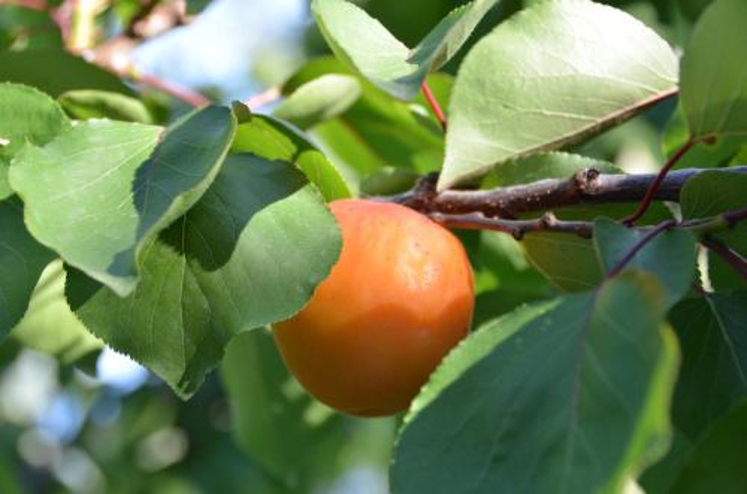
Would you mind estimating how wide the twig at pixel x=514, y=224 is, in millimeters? 4 millimeters
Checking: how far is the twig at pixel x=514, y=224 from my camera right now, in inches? 15.4 inches
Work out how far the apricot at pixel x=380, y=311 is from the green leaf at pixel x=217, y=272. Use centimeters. 3.7 centimeters
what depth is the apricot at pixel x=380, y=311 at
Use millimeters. 365 millimeters
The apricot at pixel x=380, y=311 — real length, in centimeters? 4.7 centimeters
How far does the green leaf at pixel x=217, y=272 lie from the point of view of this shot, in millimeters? 356 millimeters
